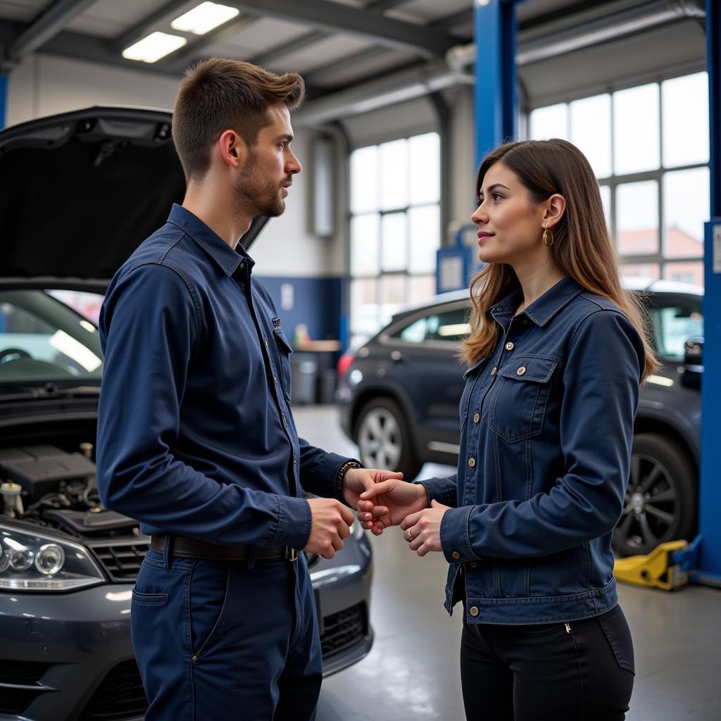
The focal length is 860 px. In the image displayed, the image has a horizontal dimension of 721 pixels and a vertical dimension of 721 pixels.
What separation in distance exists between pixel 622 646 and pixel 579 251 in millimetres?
744

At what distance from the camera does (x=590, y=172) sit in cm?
171

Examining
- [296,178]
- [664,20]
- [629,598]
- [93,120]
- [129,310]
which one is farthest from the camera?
[296,178]

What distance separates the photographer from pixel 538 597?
1.55 m

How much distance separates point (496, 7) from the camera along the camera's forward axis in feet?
18.2

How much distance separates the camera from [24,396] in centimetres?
331

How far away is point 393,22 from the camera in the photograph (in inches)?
432

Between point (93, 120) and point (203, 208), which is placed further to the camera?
point (93, 120)

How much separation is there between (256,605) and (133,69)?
13.5 m

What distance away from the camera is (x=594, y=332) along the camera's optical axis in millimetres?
1516

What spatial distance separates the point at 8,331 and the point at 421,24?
9333 millimetres

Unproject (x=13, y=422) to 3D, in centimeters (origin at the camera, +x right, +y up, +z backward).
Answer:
(-130, -23, -321)

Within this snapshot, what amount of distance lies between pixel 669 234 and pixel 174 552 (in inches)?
403

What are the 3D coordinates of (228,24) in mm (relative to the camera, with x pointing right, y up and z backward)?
(-1766, 4497, -11477)

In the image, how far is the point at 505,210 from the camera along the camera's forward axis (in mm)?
1719

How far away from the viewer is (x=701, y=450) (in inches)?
180

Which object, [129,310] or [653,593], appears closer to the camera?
[129,310]

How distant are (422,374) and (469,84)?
7681 mm

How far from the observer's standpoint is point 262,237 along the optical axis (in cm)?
1511

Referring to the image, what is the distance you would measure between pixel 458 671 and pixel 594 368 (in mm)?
2288

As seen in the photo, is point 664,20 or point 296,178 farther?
point 296,178

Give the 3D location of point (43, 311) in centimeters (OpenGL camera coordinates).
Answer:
(-135, 21, -364)

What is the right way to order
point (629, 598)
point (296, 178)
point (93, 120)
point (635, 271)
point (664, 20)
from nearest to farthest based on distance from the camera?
point (93, 120) < point (629, 598) < point (664, 20) < point (635, 271) < point (296, 178)
